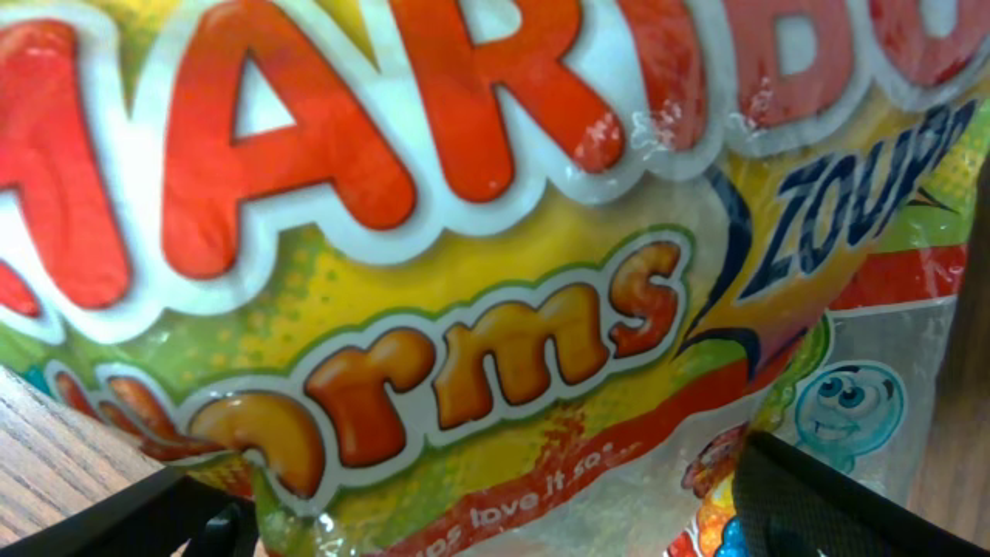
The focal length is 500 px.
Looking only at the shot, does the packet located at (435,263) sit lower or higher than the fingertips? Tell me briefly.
The packet located at (435,263) is higher in the shot.
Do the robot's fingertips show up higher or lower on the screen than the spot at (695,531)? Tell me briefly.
The robot's fingertips are higher in the picture.
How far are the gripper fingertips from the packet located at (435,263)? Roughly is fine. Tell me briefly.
The packet located at (435,263) is located 6 cm from the end effector's fingertips.
